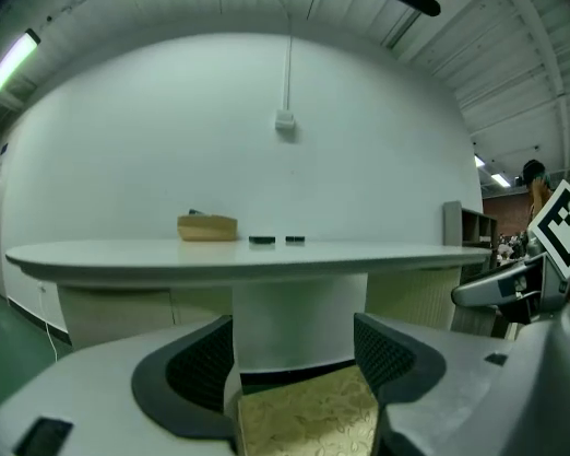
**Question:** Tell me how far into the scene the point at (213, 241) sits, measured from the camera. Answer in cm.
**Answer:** The depth is 55.1 cm.

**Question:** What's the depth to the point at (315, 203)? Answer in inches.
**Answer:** I'd say 29.7 in.

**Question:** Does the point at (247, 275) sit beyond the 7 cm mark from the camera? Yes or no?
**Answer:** yes

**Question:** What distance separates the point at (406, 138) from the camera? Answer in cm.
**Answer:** 86.8 cm from the camera.

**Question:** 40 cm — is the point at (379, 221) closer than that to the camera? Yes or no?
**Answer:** no

